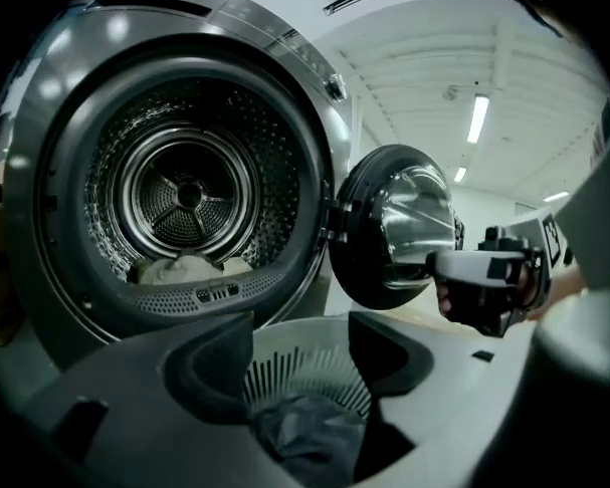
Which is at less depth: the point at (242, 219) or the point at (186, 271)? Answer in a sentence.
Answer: Of the point at (186, 271) and the point at (242, 219), the one nearer the lens is the point at (186, 271).
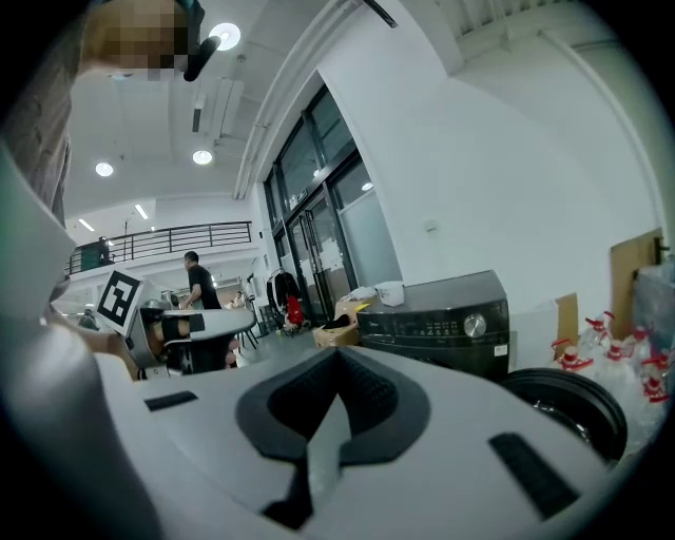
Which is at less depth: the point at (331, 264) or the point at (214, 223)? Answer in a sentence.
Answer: Of the point at (214, 223) and the point at (331, 264), the one nearer the lens is the point at (331, 264).
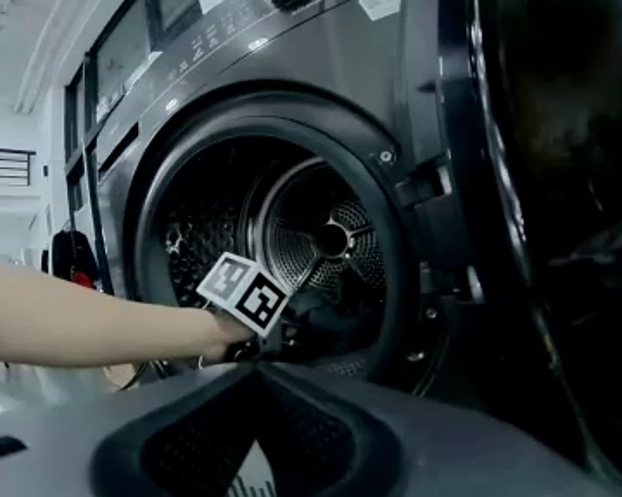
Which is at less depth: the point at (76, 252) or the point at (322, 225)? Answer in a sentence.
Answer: Of the point at (322, 225) and the point at (76, 252), the one nearer the lens is the point at (322, 225).
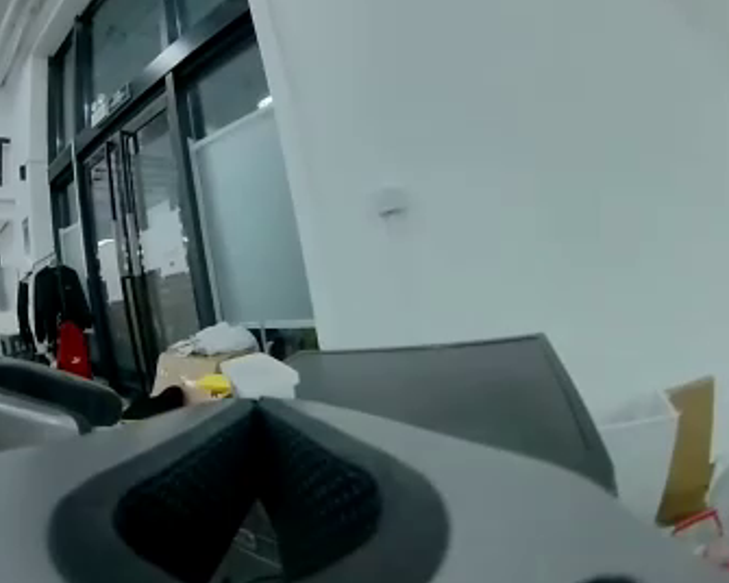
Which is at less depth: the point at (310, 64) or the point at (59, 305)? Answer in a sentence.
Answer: Of the point at (59, 305) and the point at (310, 64), the one nearer the lens is the point at (310, 64).
